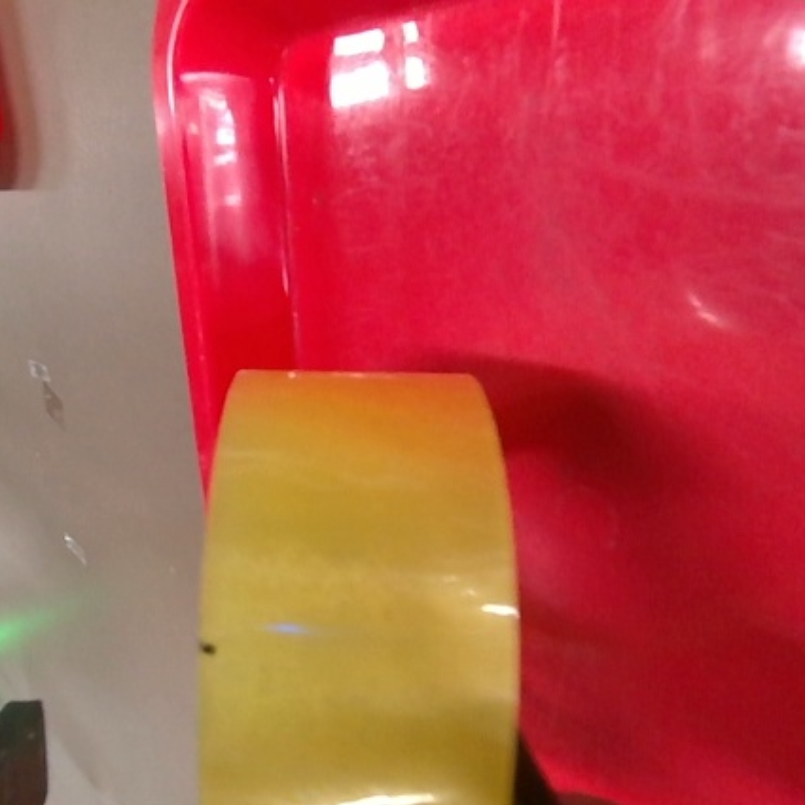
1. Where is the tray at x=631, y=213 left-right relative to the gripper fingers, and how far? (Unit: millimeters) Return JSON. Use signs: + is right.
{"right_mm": 74}
